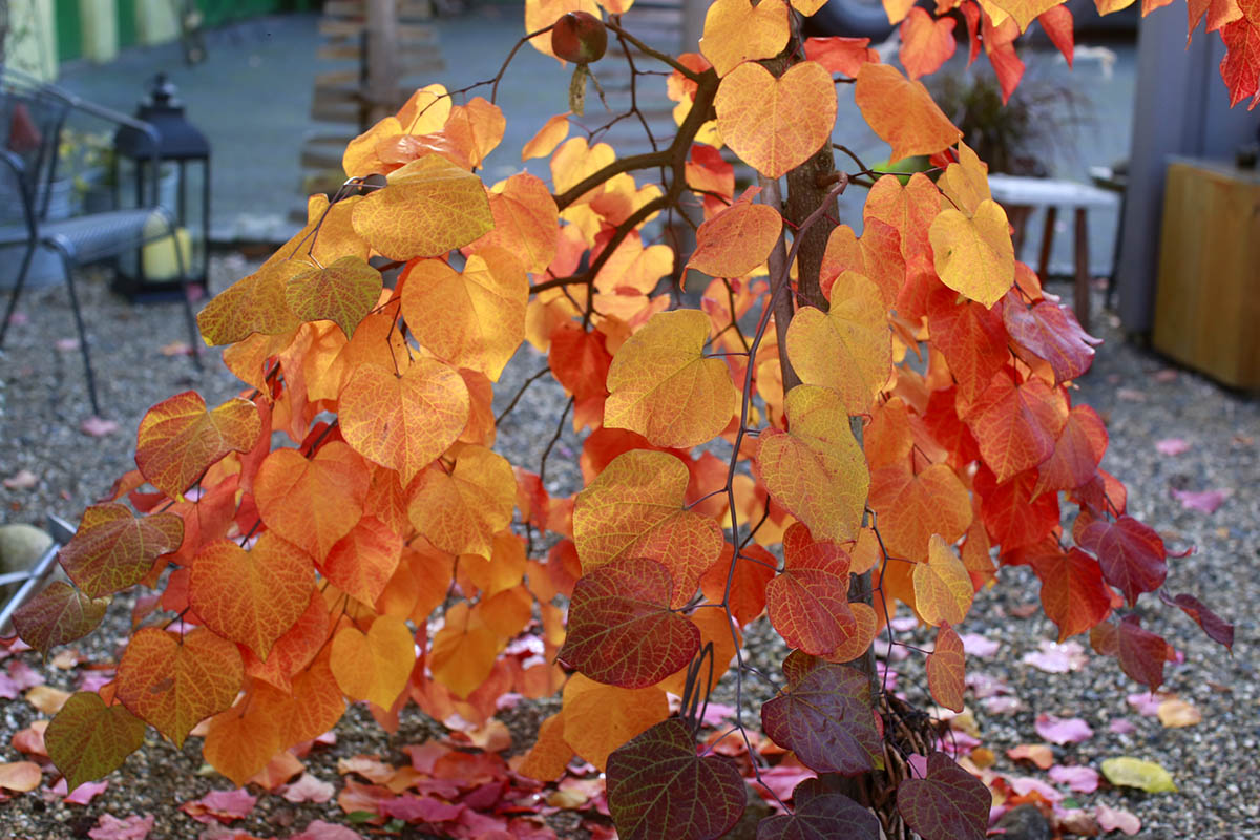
range to the red leaf at (628, 626):
45.5 in.
measured depth of the yellow leaf at (817, 465):
46.0 in.
measured depth of the orange leaf at (645, 520):
46.8 in.
measured distance the orange leaf at (645, 520) to the yellow leaf at (817, 465):
4.6 in.
